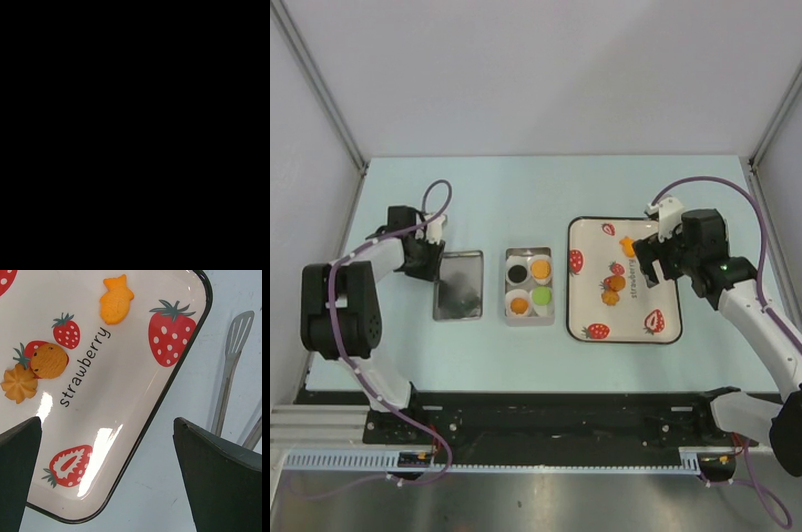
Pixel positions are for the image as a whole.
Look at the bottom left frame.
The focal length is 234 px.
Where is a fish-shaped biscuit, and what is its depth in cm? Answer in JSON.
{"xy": [116, 299], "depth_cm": 27.8}
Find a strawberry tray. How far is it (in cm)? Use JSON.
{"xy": [129, 387], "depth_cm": 29.6}
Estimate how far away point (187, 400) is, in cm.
30.8
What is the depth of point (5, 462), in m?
0.098
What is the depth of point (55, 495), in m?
0.287
